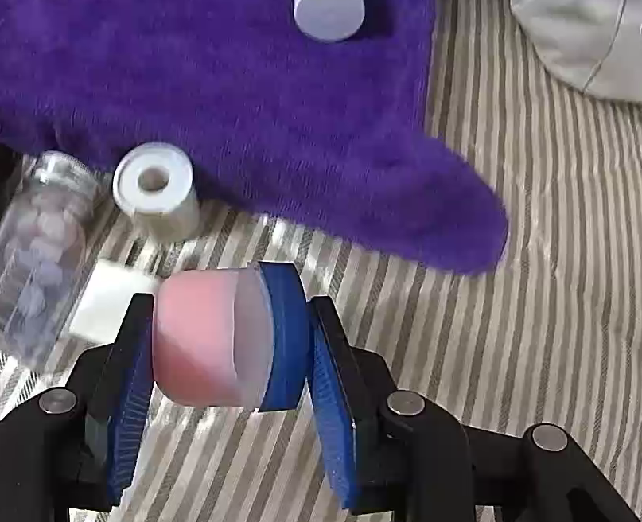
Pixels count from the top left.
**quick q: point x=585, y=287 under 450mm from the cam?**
Yes.

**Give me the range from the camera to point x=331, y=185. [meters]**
0.169

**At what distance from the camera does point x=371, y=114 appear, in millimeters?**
219

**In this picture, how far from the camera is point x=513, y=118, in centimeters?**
23.4

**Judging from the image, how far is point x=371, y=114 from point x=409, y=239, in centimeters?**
6.9

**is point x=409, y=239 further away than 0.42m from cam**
No.

